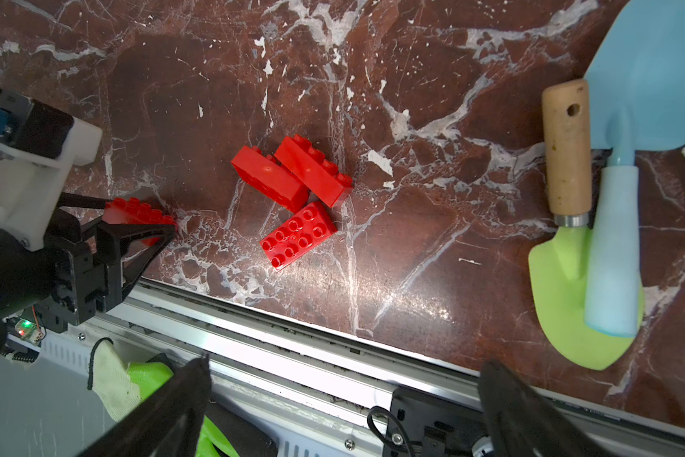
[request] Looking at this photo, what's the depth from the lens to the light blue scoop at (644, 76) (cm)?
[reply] Maybe 17.4 centimetres.
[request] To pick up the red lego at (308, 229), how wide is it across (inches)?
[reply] 1.2 inches, roughly.
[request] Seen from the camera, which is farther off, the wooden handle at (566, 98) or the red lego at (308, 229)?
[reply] The red lego is farther.
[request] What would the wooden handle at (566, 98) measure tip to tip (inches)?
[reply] I'd guess 3.1 inches.
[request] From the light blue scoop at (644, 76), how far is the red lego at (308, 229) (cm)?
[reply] approx 24.8 centimetres
